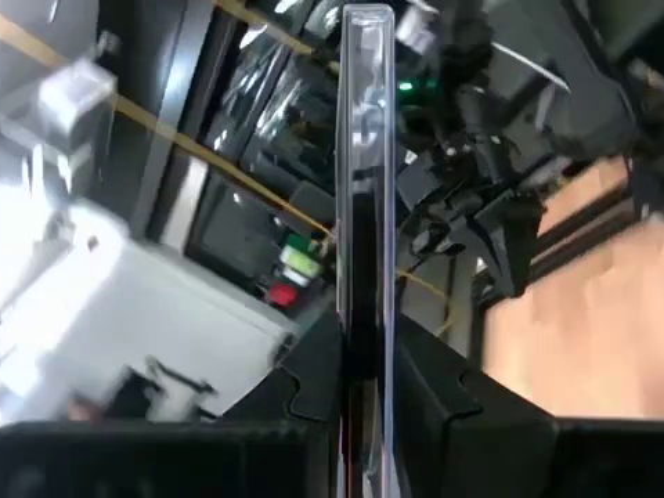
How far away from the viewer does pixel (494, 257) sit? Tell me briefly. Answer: It's roughly 397 mm from the lens.
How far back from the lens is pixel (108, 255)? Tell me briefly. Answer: Estimated at 4205 mm.
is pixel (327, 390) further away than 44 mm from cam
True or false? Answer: true
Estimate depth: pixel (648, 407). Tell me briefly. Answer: 470 mm, roughly.
